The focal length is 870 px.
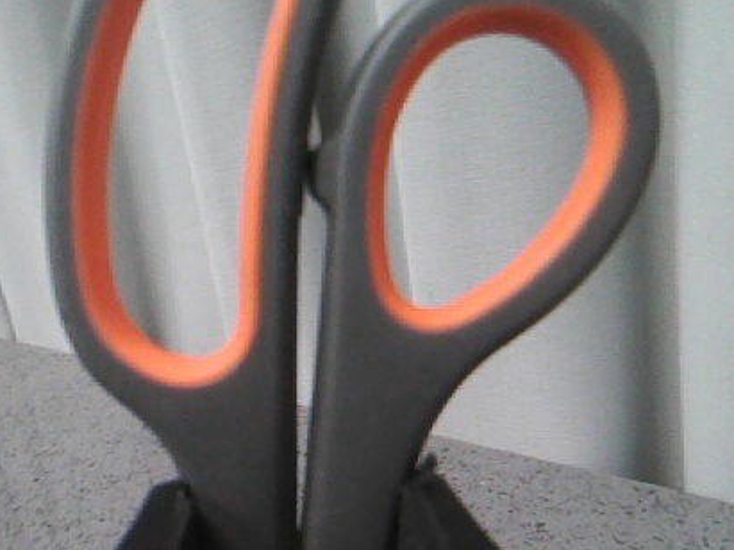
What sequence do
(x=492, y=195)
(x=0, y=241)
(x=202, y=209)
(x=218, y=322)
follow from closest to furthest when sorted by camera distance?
(x=492, y=195) → (x=202, y=209) → (x=218, y=322) → (x=0, y=241)

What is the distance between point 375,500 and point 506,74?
0.28m

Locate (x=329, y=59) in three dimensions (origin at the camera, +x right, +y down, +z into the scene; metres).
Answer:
(-0.018, -0.103, 0.422)

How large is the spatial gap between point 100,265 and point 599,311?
1.037ft

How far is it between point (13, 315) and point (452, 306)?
53.4 cm

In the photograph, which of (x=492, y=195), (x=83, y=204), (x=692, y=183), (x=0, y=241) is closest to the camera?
(x=83, y=204)

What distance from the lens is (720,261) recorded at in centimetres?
34.2

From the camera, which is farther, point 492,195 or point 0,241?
point 0,241

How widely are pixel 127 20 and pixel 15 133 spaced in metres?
0.45

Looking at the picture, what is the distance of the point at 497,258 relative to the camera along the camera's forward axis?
1.267 ft

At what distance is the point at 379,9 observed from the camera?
363 mm

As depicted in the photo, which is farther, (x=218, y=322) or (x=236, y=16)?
(x=218, y=322)

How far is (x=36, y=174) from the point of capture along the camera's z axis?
508 millimetres

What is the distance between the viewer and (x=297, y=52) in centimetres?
9.7

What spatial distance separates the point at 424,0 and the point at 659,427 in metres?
0.34

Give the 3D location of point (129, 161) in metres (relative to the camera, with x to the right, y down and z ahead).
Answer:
(-0.143, -0.068, 0.520)

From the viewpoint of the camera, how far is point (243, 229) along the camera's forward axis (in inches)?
4.02

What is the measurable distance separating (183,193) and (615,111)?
42.1 cm

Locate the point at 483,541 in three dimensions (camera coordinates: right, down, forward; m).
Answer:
(0.012, 0.028, 0.093)

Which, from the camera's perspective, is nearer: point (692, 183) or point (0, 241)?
point (692, 183)

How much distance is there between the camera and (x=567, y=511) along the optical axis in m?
0.36

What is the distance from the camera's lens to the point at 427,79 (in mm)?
364

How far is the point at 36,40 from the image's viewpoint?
18.97 inches
